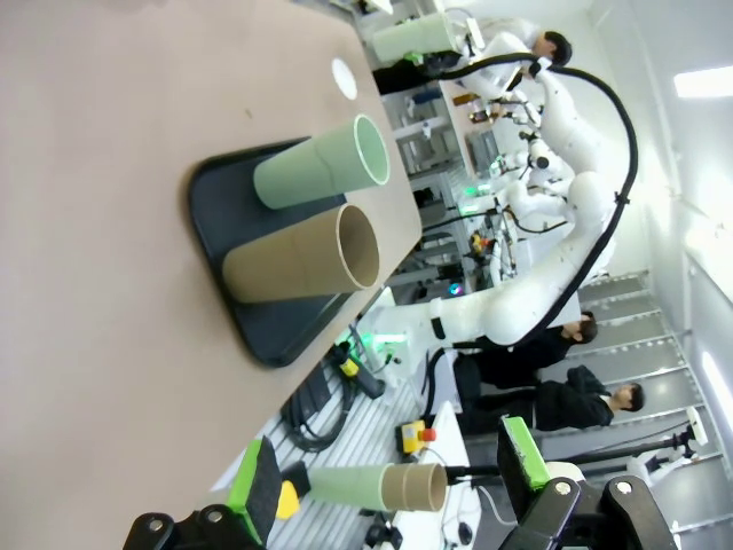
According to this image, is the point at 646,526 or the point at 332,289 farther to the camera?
the point at 332,289

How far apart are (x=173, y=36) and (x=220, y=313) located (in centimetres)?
32.6

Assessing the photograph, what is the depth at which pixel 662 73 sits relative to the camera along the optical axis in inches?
104.71

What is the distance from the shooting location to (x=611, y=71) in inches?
135.15

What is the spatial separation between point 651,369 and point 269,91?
4161mm

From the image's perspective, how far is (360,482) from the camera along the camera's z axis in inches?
27.12

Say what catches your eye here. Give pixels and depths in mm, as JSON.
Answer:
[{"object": "tray", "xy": [223, 201], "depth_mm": 434}, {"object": "tan cup", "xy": [300, 258], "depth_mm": 370}, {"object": "mint cup", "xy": [321, 172], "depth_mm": 443}]

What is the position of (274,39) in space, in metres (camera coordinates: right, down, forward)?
(-0.156, -0.406, 0.548)

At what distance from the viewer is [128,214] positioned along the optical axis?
0.323 m

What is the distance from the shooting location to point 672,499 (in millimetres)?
2331

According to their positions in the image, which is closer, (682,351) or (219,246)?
(219,246)

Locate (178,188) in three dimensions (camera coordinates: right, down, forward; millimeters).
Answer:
(-199, -112, 379)

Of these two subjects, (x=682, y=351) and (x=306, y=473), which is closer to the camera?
(x=306, y=473)

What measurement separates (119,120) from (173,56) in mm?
119

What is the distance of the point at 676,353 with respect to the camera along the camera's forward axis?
337.8 cm

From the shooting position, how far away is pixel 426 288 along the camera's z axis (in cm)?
211.8

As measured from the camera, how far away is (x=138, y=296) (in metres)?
0.327

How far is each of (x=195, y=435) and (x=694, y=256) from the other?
4.079 metres
